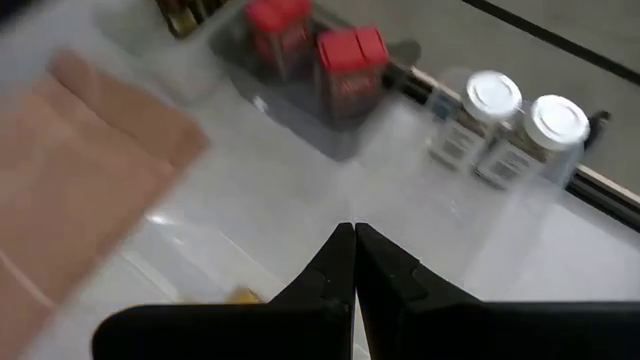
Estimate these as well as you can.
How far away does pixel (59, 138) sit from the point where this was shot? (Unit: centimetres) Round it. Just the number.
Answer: 37
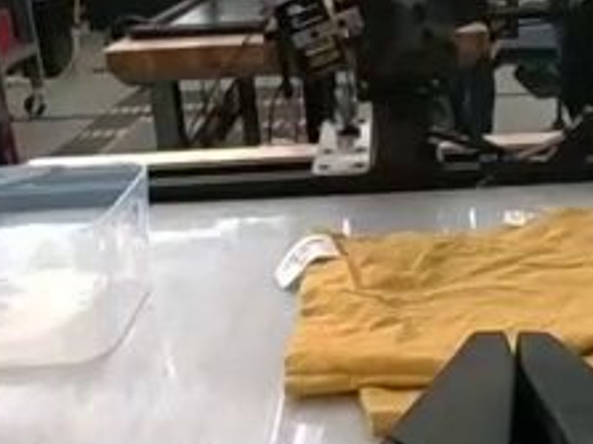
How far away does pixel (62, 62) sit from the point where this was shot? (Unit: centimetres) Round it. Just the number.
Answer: 568
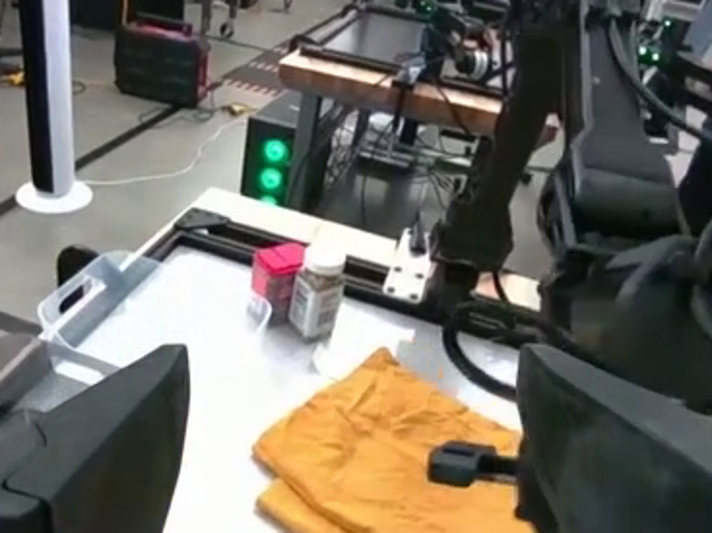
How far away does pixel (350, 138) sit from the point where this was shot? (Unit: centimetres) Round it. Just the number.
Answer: 276
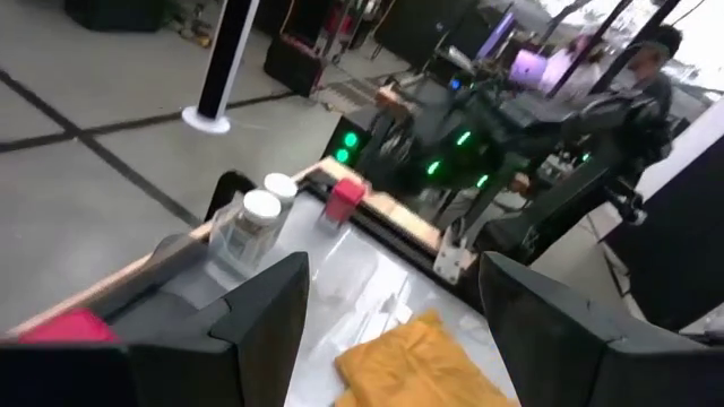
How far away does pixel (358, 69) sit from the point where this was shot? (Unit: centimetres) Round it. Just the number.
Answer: 516
